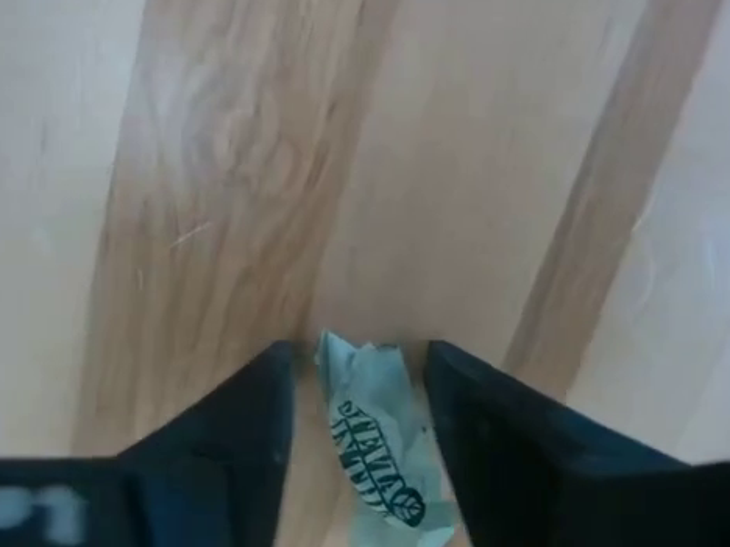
Q: What's the range from the camera to the desk seen at (7, 225)? Answer in millimetres.
A: 97 mm
Q: What's the distance between the wrapper seen at (373, 435) and point (663, 271)? Answer in millimetres.
A: 64 mm
Q: Find the depth of point (610, 225). Answer in millimetres.
A: 99 mm
Q: Distance from point (345, 275) to the desk seen at (7, 225)? Answer in millimetres.
A: 70 mm
Q: How far does point (67, 236) lie from the point of view of this shot? Answer in millimetres.
A: 98 mm
Q: Give me the depth of the wrapper seen at (373, 435). Answer in millimetres.
A: 96 mm
Q: Need depth of point (345, 275) from the camera. Answer in millimetres.
A: 101 mm
